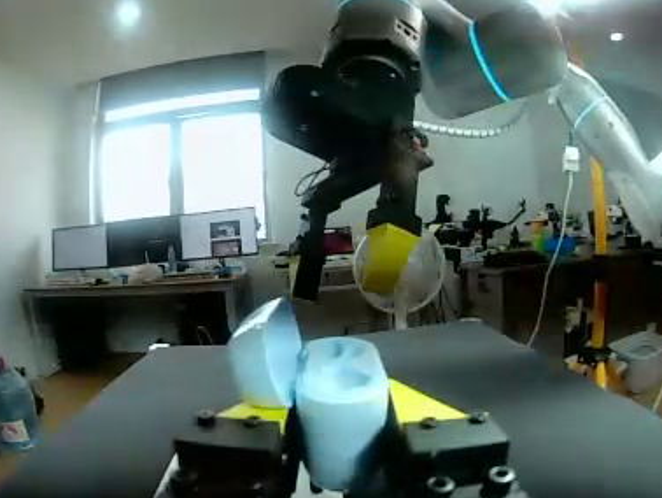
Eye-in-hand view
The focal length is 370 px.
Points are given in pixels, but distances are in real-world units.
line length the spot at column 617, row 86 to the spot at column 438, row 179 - 2.37 meters
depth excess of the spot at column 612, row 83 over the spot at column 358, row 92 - 2.41 meters
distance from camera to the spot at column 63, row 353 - 2.35 meters
